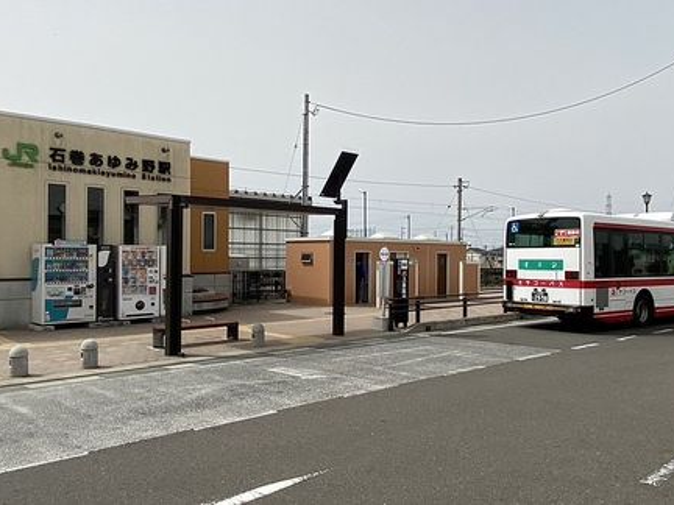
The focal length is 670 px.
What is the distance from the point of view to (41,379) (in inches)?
401

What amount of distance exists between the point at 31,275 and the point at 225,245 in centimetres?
803

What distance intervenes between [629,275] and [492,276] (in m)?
22.5

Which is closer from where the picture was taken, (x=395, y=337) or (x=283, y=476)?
(x=283, y=476)

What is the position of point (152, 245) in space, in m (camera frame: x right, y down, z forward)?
(-5.33, -0.20, 19.42)

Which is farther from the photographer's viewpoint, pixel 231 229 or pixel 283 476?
pixel 231 229

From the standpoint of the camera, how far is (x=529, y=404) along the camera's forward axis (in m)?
8.47

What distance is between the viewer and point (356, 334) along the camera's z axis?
16.1 meters

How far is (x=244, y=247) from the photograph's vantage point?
31.6 m

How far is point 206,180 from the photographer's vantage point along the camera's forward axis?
76.6ft

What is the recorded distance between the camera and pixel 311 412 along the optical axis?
800cm

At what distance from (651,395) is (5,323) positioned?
14628 mm

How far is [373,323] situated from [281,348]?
208 inches

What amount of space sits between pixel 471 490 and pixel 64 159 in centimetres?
1593

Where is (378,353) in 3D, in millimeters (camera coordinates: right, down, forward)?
(815, 1985, 13262)

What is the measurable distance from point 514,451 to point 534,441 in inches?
18.0

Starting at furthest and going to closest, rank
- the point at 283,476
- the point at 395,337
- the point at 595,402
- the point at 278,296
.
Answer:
the point at 278,296 → the point at 395,337 → the point at 595,402 → the point at 283,476

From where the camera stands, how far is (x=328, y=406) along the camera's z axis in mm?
8360

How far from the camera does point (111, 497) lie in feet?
16.6

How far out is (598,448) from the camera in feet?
21.2

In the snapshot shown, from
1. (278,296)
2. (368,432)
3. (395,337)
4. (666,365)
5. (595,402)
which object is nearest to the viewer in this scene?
(368,432)

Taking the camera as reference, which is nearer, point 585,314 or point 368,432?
point 368,432

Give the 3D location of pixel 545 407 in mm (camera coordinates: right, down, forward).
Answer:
(2573, 1918, 8301)
